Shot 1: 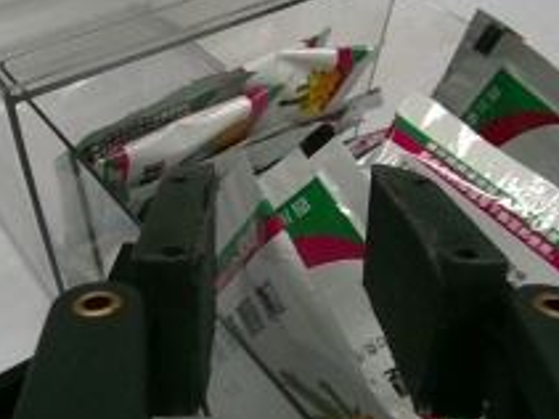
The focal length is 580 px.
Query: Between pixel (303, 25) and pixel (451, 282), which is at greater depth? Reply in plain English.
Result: Pixel (303, 25), I'd say.
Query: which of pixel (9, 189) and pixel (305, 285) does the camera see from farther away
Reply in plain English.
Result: The more distant is pixel (9, 189).
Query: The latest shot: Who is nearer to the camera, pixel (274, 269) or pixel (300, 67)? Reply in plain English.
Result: The closer one is pixel (274, 269).
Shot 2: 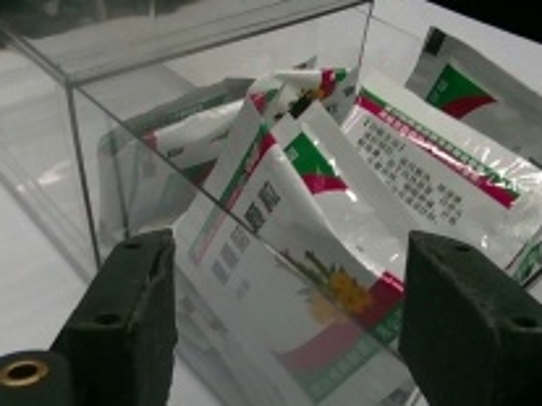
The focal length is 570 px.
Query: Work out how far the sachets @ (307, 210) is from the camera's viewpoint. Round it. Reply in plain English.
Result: The depth is 14 centimetres.
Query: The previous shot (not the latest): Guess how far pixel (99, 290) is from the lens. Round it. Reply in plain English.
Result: Estimated at 7 centimetres.
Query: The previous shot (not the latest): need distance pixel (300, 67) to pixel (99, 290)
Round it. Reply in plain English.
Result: That's roughly 17 centimetres.
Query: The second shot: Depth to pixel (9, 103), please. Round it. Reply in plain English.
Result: Maybe 24 centimetres.
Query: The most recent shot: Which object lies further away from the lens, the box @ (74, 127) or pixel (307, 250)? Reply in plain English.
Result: I'd go with the box @ (74, 127).
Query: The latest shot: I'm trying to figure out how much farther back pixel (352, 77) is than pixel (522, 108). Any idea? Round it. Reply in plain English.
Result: 8 centimetres behind.
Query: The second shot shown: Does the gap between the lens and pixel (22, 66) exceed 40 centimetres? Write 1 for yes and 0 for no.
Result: 0
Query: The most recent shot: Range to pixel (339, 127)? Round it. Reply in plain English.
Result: That's 18 centimetres.
